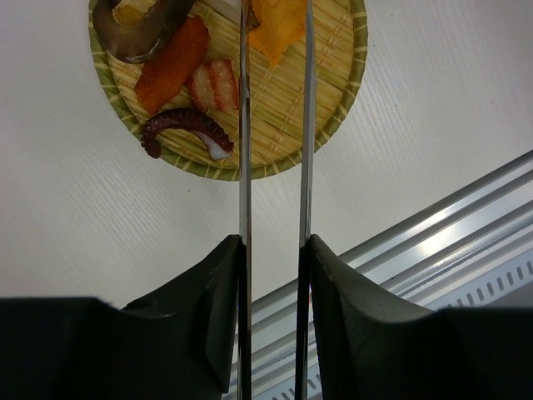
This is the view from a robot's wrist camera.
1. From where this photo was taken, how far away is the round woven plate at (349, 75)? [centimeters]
22.7 cm
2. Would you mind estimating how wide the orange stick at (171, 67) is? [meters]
0.022 m
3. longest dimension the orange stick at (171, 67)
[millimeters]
62 mm
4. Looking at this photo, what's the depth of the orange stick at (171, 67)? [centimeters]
20.0 cm
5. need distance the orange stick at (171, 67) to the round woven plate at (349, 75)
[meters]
0.120 m
